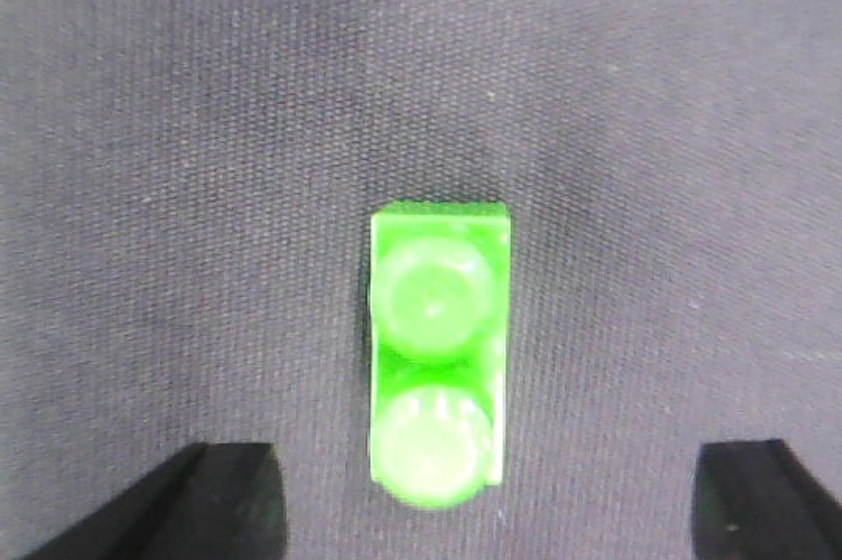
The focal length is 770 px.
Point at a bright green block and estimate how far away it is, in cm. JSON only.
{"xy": [441, 255], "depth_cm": 15.1}
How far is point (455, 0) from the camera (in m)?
0.19
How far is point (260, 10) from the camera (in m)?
0.19
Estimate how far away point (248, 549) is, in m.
0.09
